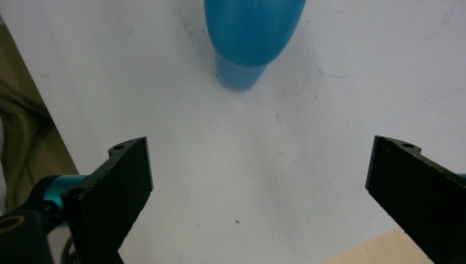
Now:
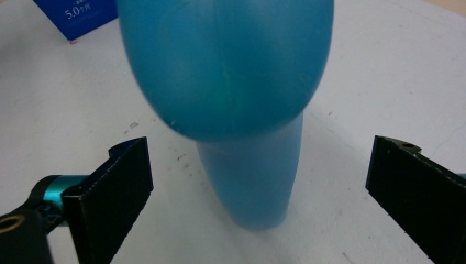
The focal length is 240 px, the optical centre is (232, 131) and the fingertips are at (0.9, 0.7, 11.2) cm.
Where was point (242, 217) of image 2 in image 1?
[225, 81]
